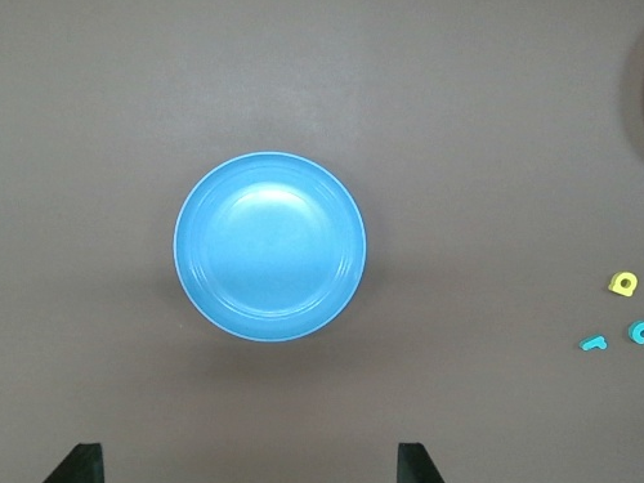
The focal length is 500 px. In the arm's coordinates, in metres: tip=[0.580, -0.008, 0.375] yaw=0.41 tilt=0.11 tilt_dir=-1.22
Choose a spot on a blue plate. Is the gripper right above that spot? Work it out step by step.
Blue plate: at (269, 237)
Going straight down, the gripper lands at: (275, 254)
Error right in the picture ≈ -0.006 m
Error up in the picture ≈ 0.019 m
Picture right, in the arm's axes = (cos(yaw), sin(yaw)) = (cos(0.41), sin(0.41)) = (0.917, 0.399)
Picture up, in the arm's axes = (-sin(yaw), cos(yaw)) = (-0.399, 0.917)
Move = error right · picture right + error up · picture up = -0.006 · (0.917, 0.399) + 0.019 · (-0.399, 0.917) = (-0.013, 0.015) m
New position = tip + move = (0.580, -0.008) + (-0.013, 0.015) = (0.567, 0.007) m
Distance to move = √((-0.013)² + 0.015²) = 0.01985 m
Lined up (within 0.02 m)? 0.01985 < 0.02, so yes
